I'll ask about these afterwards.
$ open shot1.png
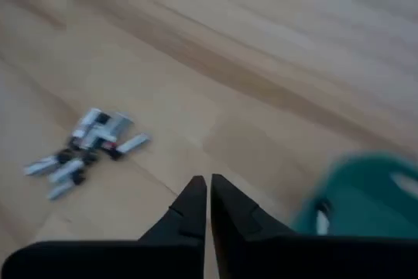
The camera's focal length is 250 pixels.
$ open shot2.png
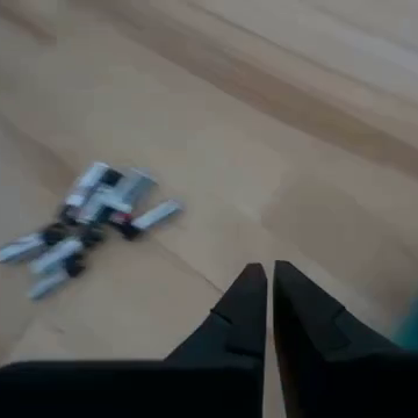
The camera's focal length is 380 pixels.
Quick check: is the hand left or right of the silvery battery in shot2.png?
right
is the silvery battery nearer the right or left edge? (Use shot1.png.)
left
